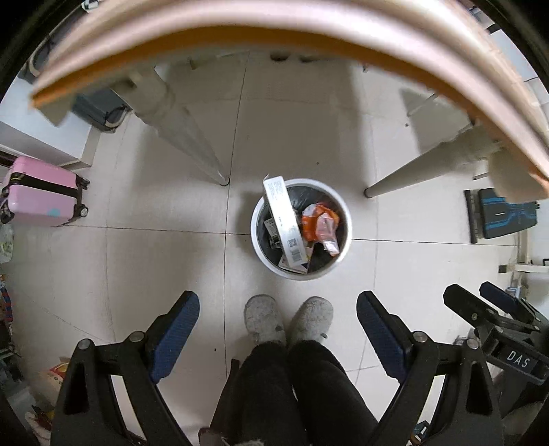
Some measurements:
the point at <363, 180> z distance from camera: 764 mm
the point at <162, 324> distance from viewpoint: 91 mm
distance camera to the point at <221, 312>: 732 mm
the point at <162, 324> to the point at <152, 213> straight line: 783 mm
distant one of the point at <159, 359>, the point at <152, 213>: the point at <152, 213>
